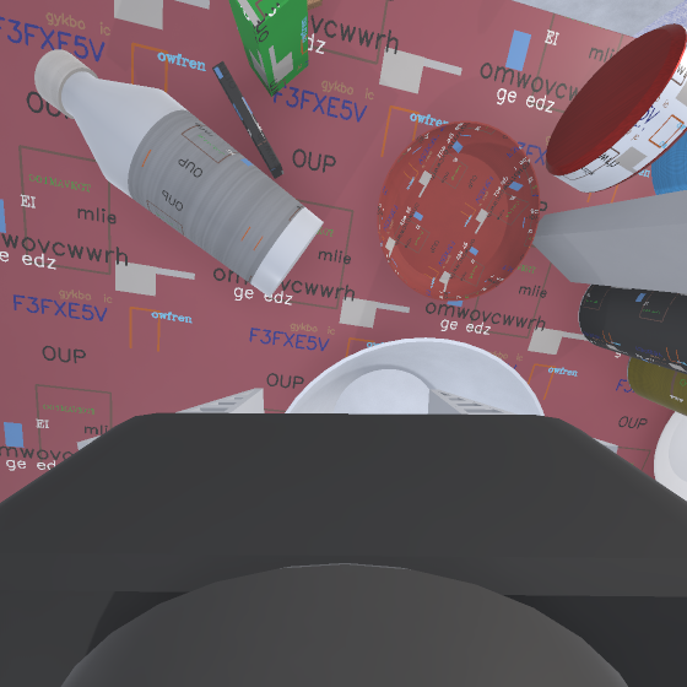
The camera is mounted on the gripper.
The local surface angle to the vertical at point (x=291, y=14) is 0 degrees.
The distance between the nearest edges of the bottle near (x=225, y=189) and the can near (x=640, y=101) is 6.5 inches.
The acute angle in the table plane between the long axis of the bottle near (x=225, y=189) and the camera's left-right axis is 38 degrees.
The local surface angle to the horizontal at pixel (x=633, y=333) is 90 degrees.
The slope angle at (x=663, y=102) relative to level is 17 degrees.
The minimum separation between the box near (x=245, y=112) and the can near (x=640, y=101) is 7.5 inches.
